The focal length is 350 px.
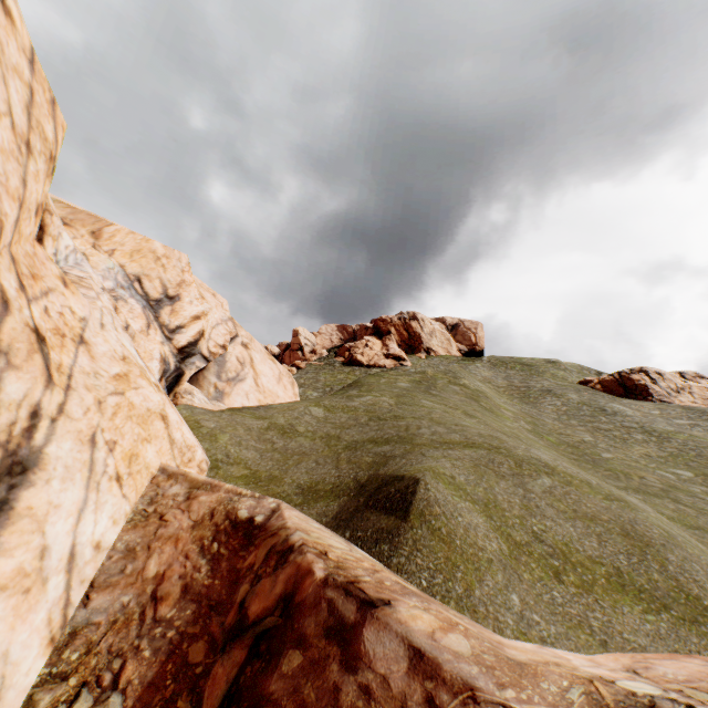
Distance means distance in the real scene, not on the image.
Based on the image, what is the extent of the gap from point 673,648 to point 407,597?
4.32m

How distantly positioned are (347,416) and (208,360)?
6943 mm

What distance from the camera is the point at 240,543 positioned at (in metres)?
6.02

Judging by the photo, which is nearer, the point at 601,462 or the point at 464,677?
the point at 464,677

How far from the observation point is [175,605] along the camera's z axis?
510 cm

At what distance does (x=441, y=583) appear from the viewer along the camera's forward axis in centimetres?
545

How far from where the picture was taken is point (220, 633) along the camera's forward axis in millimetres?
4641

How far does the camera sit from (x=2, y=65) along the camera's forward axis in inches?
166

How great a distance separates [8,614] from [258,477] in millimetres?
6601

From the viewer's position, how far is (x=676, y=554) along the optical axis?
23.0ft

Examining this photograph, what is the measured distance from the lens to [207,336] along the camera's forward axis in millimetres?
16625

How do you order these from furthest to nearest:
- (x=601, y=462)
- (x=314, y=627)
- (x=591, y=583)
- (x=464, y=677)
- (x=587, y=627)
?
(x=601, y=462) > (x=591, y=583) > (x=587, y=627) > (x=314, y=627) > (x=464, y=677)

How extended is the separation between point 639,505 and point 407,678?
975cm

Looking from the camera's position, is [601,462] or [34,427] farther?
[601,462]

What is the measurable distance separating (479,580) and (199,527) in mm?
4909

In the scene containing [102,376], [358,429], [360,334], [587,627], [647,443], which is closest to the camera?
[587,627]

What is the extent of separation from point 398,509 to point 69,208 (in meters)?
16.2

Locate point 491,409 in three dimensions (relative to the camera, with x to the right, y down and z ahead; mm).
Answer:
(9988, 4051, 25672)

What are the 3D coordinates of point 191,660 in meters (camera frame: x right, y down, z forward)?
(-2.00, 3.79, 4.37)

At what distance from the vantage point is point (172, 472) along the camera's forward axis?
26.2ft

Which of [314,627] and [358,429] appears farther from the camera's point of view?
[358,429]

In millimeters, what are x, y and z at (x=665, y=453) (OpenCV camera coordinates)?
(20590, 6546, 23406)

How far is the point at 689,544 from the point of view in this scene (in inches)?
308
